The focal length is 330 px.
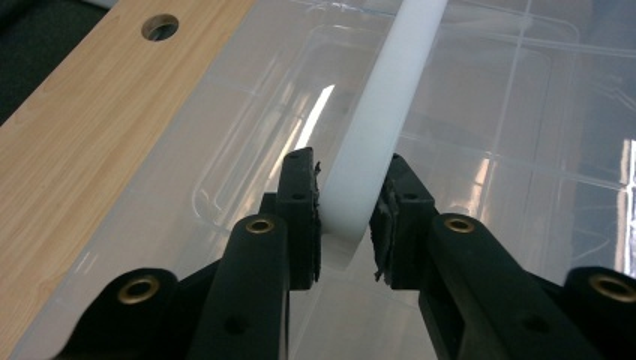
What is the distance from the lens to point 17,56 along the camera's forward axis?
130.0 centimetres

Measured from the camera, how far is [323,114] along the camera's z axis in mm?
358

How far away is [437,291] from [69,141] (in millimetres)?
420

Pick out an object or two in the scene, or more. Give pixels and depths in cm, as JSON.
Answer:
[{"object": "long white plastic handle", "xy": [375, 113], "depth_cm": 10.1}]

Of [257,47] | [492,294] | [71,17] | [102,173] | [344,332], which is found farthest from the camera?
[71,17]

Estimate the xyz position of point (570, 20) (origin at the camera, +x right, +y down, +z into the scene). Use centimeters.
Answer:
(31.2, -19.8, 39.9)

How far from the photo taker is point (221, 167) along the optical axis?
33.8cm

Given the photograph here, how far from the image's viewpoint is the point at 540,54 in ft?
1.245

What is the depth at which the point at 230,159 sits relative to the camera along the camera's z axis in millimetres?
341

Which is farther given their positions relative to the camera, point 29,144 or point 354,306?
point 29,144

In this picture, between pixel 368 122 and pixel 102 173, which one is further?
pixel 102 173

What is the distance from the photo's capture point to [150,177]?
1.103 ft

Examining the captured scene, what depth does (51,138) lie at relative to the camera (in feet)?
1.181

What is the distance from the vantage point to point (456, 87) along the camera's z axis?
0.365 m

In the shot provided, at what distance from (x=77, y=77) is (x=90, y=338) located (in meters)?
0.458

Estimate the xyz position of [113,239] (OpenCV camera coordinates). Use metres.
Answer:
(-0.197, 0.057, 0.311)

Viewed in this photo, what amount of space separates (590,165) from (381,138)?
33.6 cm

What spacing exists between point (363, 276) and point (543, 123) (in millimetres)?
252
